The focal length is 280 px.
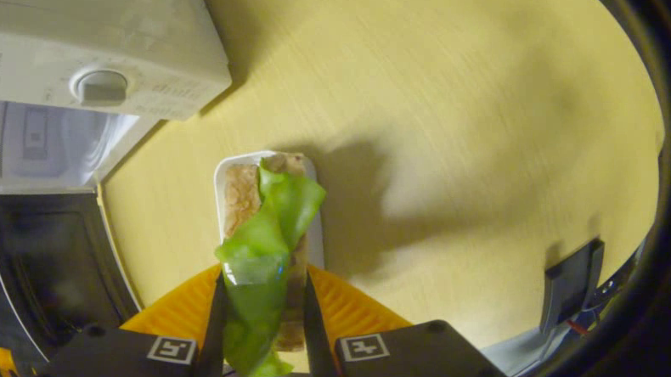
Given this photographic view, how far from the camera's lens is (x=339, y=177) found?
0.210 metres

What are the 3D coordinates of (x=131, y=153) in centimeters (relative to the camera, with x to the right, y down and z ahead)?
(-31.3, -5.6, 33.2)

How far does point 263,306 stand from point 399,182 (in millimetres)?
132

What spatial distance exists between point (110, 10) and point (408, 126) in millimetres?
241

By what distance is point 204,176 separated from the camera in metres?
0.268

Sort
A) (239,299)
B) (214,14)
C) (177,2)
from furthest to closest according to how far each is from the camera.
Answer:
(214,14) > (177,2) > (239,299)

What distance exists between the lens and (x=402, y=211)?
0.194 meters

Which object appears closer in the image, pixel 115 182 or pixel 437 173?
pixel 437 173

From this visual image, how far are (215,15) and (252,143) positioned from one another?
0.650 ft

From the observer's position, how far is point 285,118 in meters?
0.223

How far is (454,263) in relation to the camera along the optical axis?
18.1 centimetres

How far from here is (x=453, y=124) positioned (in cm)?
17.4

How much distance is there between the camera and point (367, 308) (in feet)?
0.338

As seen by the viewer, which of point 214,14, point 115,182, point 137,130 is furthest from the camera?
point 115,182

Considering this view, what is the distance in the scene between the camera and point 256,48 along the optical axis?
0.226 metres

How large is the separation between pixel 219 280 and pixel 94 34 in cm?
18.9

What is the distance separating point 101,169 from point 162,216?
0.593 ft

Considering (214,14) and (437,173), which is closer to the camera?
(437,173)

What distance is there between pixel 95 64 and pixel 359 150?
0.210 meters

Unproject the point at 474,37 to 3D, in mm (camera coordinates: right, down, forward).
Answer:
(116, -118, 155)

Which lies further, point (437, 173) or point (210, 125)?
point (210, 125)

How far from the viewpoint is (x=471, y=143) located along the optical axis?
6.72 inches

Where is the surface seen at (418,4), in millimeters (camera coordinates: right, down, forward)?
(81, -160, 165)
